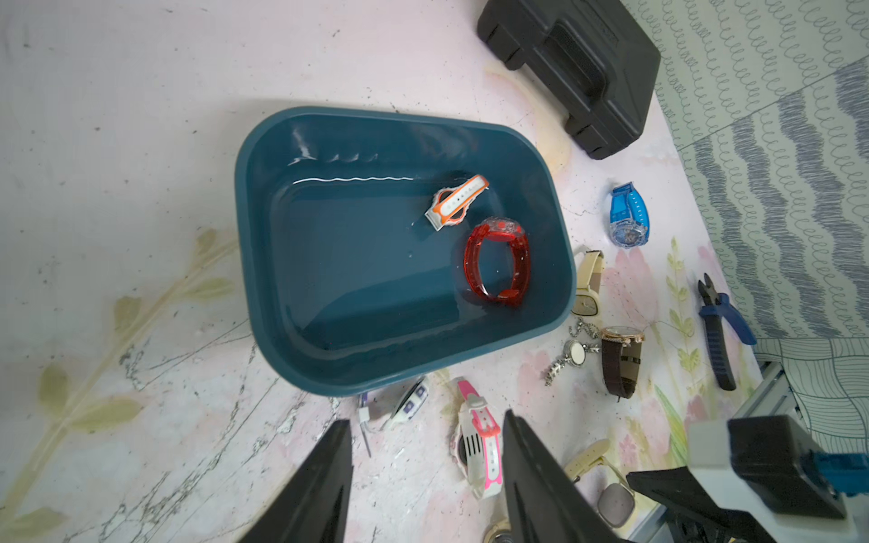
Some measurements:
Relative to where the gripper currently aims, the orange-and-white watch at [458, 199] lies one inch to the right and one inch up.
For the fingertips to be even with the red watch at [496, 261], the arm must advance eight inches.
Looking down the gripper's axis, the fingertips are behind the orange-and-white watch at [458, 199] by eight inches.
